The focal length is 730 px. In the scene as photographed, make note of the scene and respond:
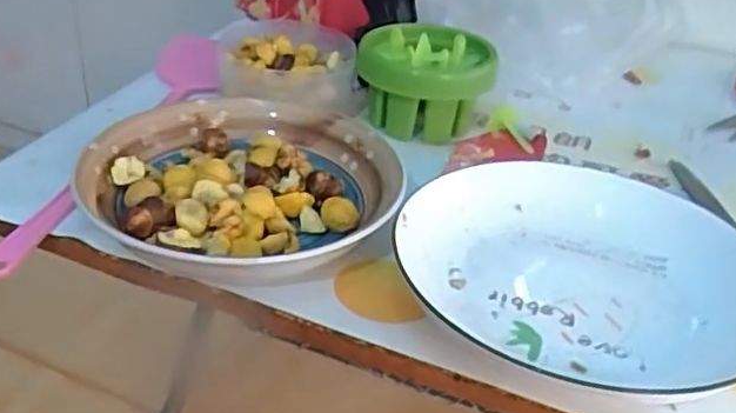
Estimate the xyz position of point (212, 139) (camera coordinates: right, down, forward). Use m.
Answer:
(-0.107, -0.045, 0.492)

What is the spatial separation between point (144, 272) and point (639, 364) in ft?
0.896

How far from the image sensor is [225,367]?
3.092 ft

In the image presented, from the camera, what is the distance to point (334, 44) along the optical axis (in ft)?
1.996

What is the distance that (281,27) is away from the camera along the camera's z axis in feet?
2.057

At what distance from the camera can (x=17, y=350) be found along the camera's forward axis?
38.33 inches

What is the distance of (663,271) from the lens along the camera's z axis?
44.1 cm

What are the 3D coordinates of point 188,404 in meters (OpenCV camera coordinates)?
(-0.230, 0.253, 0.904)

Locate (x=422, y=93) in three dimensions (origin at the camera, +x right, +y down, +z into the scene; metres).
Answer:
(0.038, -0.081, 0.541)

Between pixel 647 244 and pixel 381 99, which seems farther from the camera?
pixel 381 99

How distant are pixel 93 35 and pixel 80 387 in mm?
617

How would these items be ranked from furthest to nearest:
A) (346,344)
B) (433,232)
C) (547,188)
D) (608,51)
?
(608,51) > (547,188) > (433,232) > (346,344)

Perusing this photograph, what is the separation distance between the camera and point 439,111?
558 mm

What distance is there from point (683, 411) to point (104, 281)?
2.703 feet

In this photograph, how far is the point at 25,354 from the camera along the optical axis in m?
0.973

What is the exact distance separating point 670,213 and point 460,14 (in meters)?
0.325

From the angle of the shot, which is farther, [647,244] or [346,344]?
[647,244]

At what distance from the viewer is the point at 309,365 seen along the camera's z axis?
948mm

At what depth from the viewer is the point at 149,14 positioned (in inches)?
45.78

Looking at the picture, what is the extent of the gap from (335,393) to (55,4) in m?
0.799

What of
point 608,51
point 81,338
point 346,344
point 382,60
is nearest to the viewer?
point 346,344

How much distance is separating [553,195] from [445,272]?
0.342 feet

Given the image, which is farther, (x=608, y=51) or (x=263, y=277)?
(x=608, y=51)
